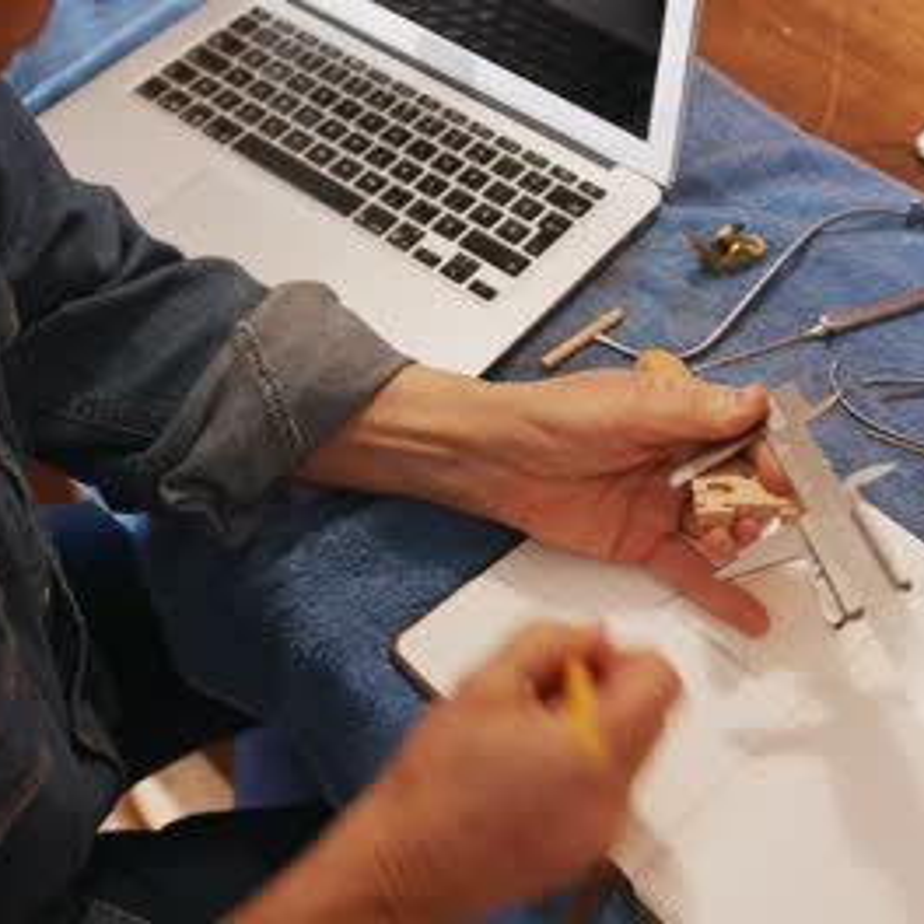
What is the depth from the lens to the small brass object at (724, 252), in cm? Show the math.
Edges: (697, 264), (766, 240)
Physical span across the line of sight ≈ 4.6 cm
Span in the image = sqrt((766 - 697)^2 + (264 - 240)^2) = 73 px
Focal length ≈ 1340 px
Distance = focal length * physical span / span in the image = 1340 * 4.6 / 73 = 84.4 cm
